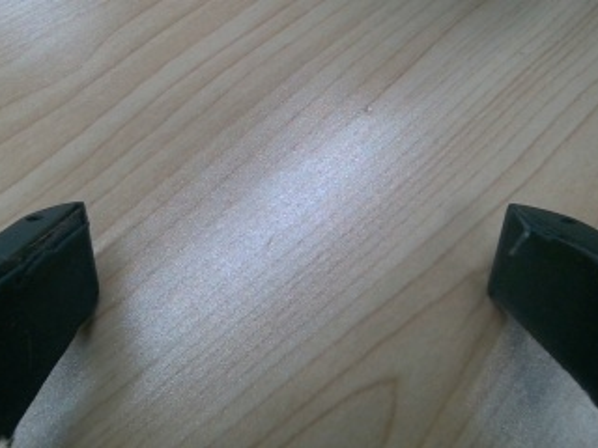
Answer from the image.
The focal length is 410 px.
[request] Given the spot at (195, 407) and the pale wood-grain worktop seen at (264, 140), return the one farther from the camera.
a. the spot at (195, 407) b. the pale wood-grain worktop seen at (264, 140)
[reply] b
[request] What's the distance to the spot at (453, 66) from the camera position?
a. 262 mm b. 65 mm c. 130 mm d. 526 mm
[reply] c
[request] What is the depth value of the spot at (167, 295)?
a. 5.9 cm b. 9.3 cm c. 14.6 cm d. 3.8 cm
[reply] b
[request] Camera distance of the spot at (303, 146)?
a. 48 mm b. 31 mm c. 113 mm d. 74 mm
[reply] c
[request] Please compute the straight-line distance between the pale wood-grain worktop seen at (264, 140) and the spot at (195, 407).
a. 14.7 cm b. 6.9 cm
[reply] b
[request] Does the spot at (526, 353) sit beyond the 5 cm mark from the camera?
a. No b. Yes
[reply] b
